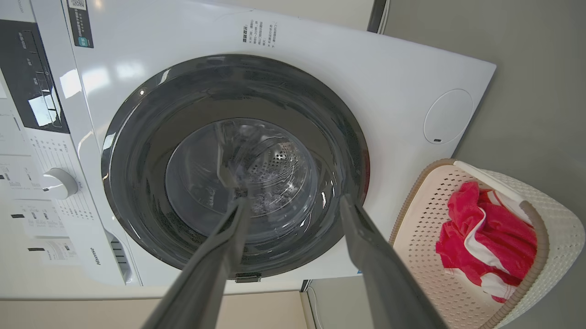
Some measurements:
Depth check: is the point at column 385, row 67 in front of the basket located at column 414, row 196 from the camera's point of view? Reply YES or NO.
YES.
Which one's further back, the point at column 219, row 127 or the point at column 136, row 13?
My answer is the point at column 219, row 127.
In this picture, how far from the camera is the point at column 479, row 250? Measure in meters.
The camera is 0.369m from the point at column 479, row 250.
What's the straight distance from the point at column 136, row 13 over to the basket located at column 414, row 196? Measure in meters.
0.574m or so.
Please verify whether the lens is less than 0.7m from the point at column 507, row 167. Reply YES or NO.
YES.
